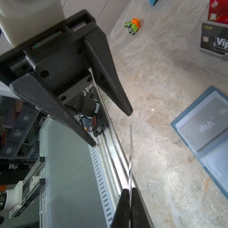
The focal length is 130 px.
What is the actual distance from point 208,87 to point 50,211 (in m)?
0.712

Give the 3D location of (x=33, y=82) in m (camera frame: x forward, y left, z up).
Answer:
(0.113, 0.064, 0.023)

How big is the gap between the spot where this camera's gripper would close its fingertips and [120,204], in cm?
2.2

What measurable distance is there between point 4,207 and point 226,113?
110.8 centimetres

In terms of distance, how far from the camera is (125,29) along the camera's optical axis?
19.37 inches

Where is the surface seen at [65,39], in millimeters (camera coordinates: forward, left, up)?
(124, 42, 61)

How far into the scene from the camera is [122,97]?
5.06 inches

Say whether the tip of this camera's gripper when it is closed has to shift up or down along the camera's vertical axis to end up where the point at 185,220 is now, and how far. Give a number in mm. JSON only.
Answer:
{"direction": "down", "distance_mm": 123}

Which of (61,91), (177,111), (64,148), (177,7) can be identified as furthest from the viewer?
(64,148)

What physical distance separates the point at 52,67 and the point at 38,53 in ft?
0.045

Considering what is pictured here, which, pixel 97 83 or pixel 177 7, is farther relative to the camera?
pixel 177 7

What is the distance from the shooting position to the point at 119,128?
1.270ft

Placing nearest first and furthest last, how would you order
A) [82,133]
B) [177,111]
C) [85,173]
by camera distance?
1. [82,133]
2. [177,111]
3. [85,173]

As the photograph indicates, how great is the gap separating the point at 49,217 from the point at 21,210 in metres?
0.379

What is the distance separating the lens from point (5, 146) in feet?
7.990

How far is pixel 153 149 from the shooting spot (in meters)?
0.289

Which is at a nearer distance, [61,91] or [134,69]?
[61,91]

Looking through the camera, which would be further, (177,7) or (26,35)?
(177,7)

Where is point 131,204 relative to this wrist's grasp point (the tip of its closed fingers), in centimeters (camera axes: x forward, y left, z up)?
(-2.0, -0.1, 0.8)

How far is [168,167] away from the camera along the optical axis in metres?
0.253

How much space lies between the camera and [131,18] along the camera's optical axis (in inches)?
18.95

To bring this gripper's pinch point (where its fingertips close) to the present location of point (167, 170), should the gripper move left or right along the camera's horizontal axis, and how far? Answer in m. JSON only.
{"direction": "right", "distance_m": 0.105}

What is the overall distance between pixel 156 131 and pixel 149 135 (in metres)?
0.021

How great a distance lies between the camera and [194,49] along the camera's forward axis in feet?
0.868

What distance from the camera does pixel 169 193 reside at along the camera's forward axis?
23.8cm

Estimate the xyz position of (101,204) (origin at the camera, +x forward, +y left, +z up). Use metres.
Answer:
(0.359, 0.035, -0.243)

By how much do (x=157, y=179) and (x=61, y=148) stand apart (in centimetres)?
49.2
